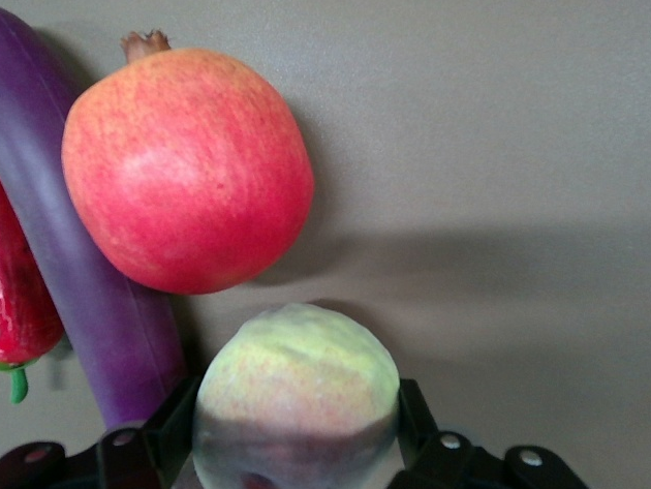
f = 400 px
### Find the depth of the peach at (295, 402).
Roughly 11.7 centimetres from the viewpoint.

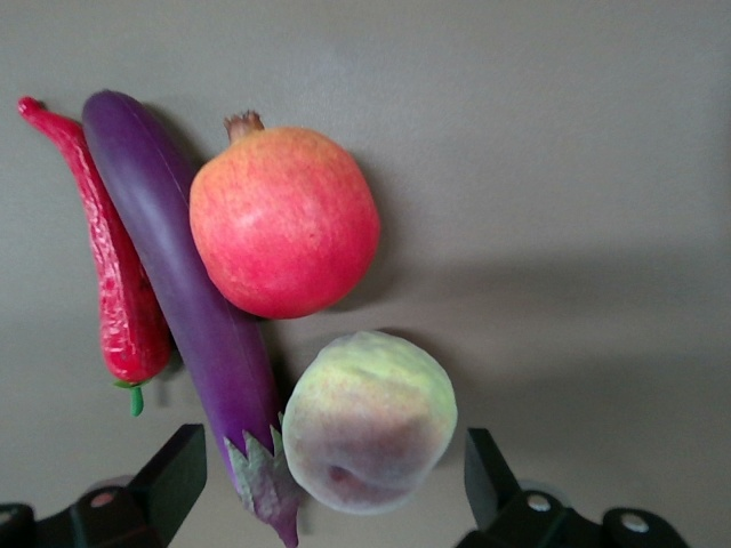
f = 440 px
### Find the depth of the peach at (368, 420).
Roughly 16.6 centimetres from the viewpoint.

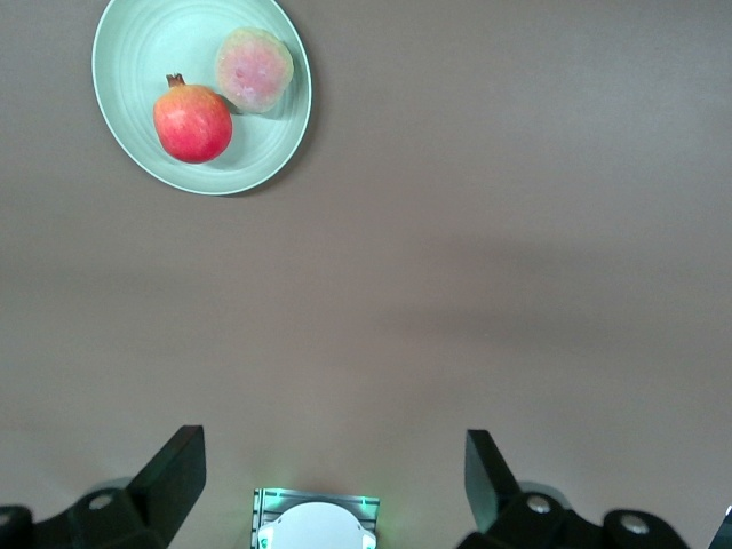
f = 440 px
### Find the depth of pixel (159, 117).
Roughly 38.3 centimetres from the viewpoint.

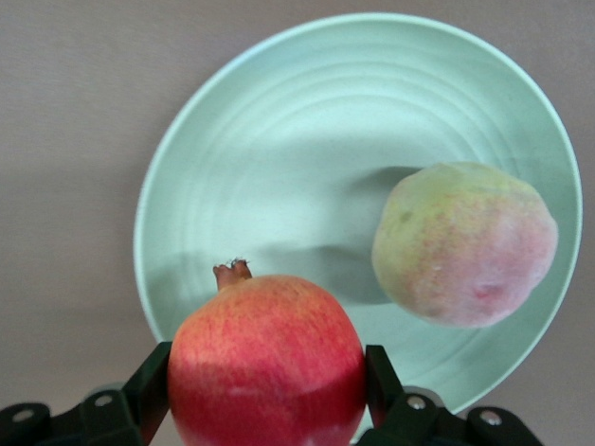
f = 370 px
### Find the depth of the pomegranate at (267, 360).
Roughly 11.4 centimetres from the viewpoint.

